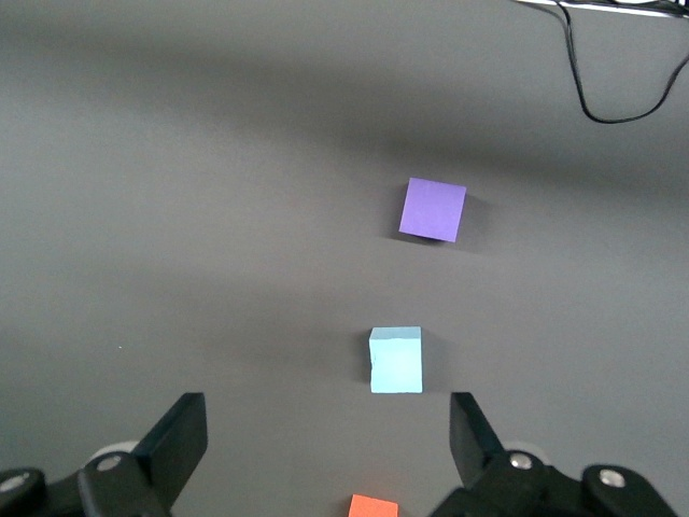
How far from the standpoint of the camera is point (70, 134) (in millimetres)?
567

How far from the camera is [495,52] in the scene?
1.598 ft

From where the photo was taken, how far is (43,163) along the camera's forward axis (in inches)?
22.68

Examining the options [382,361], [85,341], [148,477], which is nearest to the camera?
[148,477]

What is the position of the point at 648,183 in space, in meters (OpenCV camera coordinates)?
(0.347, -0.088, 0.476)

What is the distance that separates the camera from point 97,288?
580 millimetres

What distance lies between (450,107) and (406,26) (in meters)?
0.111

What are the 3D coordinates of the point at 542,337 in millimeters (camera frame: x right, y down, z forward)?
(237, 94, 505)

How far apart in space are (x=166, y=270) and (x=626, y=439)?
62.2 centimetres

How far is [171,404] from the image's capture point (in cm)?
57.9

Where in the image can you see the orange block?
(373,506)

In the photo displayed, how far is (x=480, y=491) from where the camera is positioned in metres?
0.093

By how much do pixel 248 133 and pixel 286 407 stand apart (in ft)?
1.195

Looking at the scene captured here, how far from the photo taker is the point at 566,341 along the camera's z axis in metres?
0.501

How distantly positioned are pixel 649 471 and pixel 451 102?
0.505 metres

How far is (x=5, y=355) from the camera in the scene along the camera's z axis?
0.609 m

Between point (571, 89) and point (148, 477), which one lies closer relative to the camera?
point (148, 477)

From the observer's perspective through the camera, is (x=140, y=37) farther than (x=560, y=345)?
Yes

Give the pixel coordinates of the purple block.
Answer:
(434,209)

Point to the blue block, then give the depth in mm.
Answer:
[396,360], 459 mm
